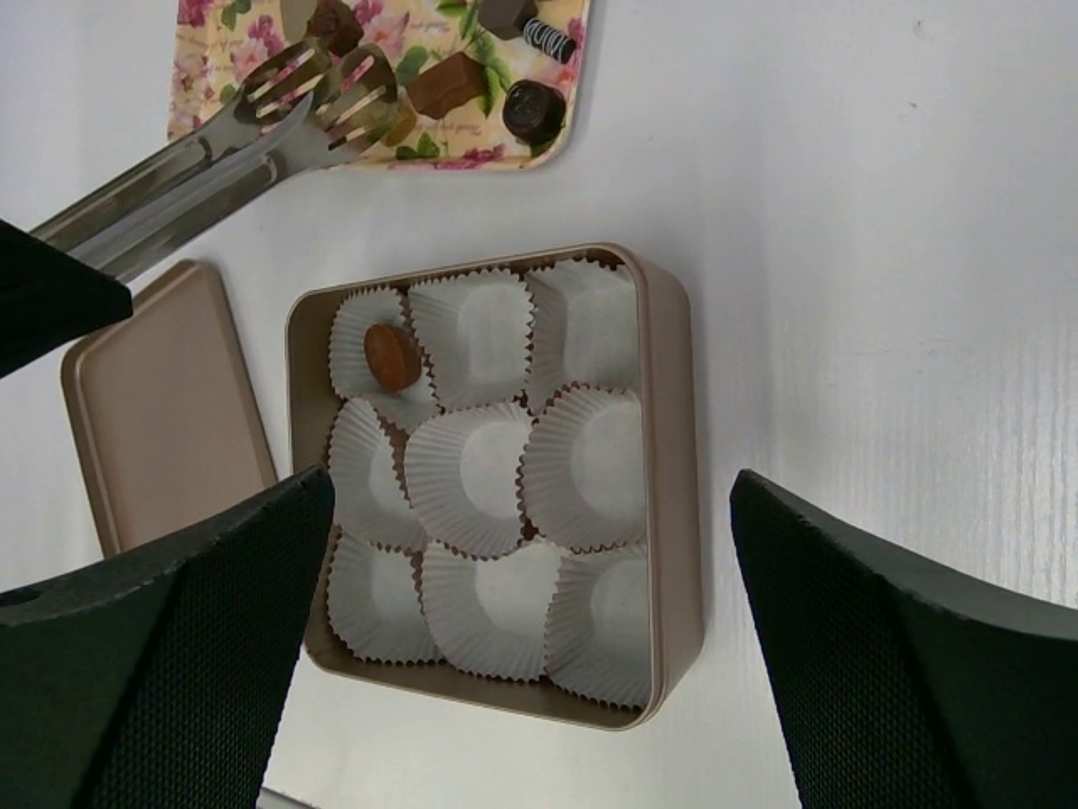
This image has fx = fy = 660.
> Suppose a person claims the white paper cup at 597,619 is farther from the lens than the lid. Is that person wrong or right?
Wrong
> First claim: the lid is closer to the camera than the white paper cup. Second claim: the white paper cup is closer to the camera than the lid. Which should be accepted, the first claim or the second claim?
The second claim
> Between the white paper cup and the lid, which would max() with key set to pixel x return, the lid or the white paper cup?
The white paper cup
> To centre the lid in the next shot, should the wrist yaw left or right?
Left
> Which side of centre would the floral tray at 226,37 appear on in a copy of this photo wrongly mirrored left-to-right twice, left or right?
Left
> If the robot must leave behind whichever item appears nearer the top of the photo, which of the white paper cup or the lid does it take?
The white paper cup
